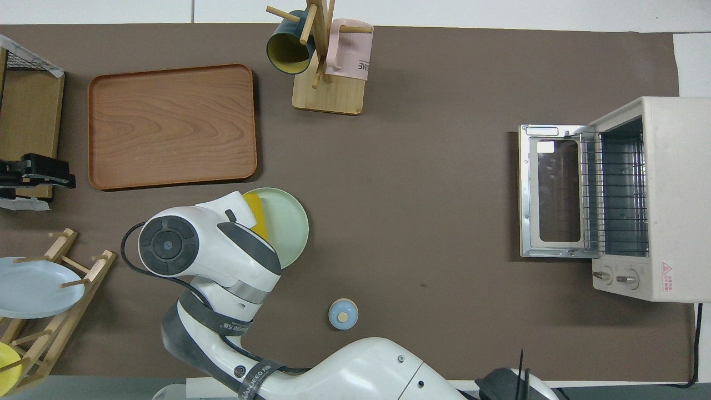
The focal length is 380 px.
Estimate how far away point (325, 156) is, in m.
0.864
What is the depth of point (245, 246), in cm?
49.5
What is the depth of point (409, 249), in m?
0.843
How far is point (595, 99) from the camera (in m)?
0.878
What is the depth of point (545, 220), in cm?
84.4
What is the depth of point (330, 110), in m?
0.869
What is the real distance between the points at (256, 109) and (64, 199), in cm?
47.3
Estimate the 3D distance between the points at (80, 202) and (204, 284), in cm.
56.7
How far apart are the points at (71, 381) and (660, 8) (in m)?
2.342
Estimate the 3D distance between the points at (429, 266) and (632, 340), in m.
0.461
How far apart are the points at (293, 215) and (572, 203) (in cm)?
62.2
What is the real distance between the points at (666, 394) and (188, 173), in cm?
198.5
